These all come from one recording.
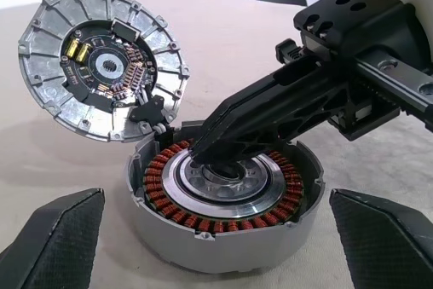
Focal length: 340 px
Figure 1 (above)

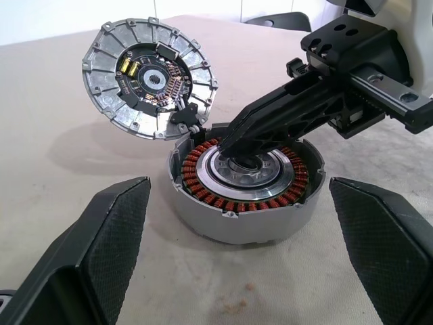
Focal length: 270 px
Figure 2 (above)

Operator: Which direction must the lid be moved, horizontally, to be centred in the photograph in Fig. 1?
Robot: right
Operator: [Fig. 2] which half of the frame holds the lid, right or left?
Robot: left
